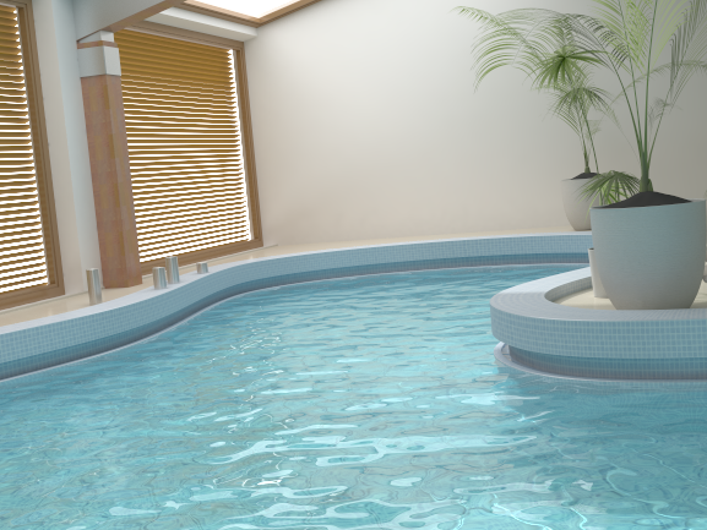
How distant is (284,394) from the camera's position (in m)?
6.25

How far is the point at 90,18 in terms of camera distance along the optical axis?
36.2ft

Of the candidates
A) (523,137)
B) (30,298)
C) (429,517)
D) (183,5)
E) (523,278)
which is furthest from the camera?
(523,137)

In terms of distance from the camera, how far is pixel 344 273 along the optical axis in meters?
13.0

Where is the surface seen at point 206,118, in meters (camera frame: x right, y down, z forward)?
(-2.06, -2.06, 15.21)

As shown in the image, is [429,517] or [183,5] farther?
[183,5]

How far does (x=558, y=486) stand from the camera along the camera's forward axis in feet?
13.4

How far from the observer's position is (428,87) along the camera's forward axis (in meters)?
15.1

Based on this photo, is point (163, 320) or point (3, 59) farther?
point (3, 59)

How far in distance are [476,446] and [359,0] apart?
11.5 m

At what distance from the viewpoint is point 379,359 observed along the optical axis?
7.16 meters

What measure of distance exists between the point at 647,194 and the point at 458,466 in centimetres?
259

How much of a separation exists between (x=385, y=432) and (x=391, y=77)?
10689 millimetres

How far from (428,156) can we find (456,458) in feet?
35.8

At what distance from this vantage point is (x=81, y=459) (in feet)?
16.8

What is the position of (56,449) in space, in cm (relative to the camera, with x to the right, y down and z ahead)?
(-147, 92, 538)

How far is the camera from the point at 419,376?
6.45 metres

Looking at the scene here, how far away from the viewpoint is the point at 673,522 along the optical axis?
3591mm

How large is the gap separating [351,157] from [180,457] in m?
10.9

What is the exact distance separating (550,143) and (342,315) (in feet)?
20.4

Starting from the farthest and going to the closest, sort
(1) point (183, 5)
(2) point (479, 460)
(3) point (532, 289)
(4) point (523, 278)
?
(1) point (183, 5)
(4) point (523, 278)
(3) point (532, 289)
(2) point (479, 460)

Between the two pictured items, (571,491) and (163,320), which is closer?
(571,491)

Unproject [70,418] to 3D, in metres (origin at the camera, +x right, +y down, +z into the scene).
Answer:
(-1.60, 0.87, 6.13)
